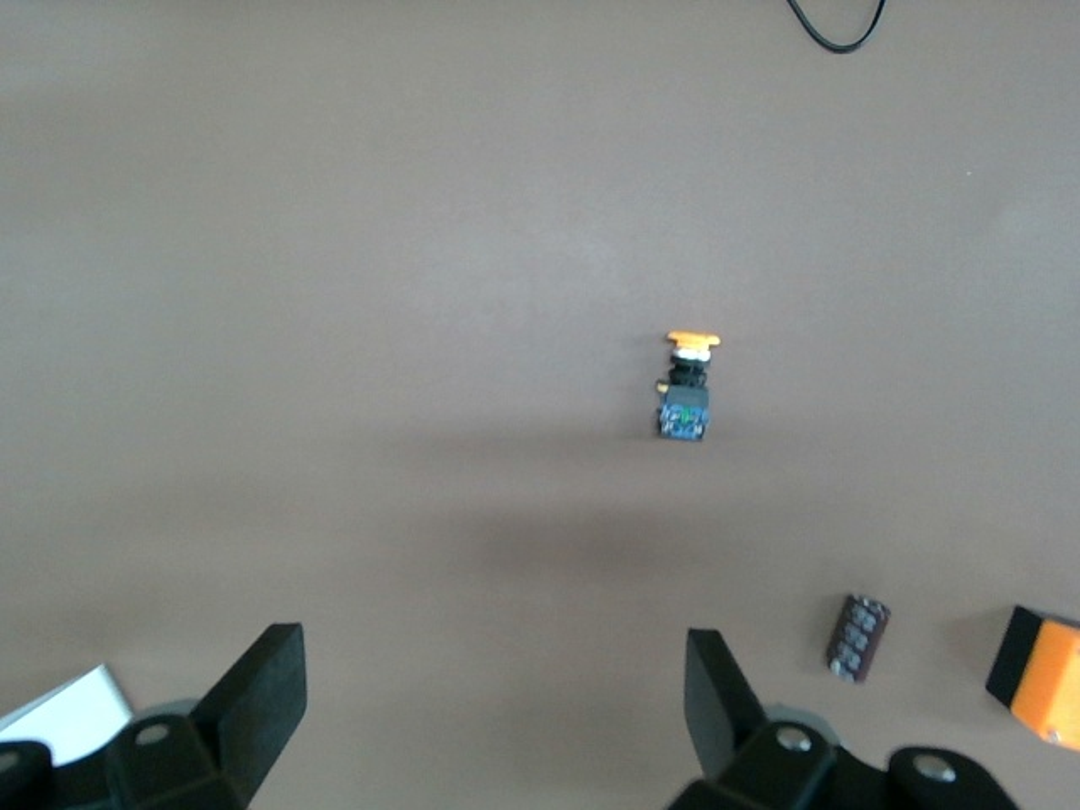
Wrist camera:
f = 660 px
Estimate depth: the orange box @ 1045,677.
A. 762 millimetres B. 298 millimetres C. 186 millimetres D. 476 millimetres
D. 476 millimetres
Please tell me the depth of the dark component @ 861,637 as seen from the camera.
A. 284 millimetres B. 501 millimetres
B. 501 millimetres
how long is the thing, the dark component @ 861,637
A. 66 millimetres B. 46 millimetres
A. 66 millimetres
Could you work out the distance between the dark component @ 861,637 and the orange box @ 1045,677?
A. 88 millimetres B. 128 millimetres
B. 128 millimetres
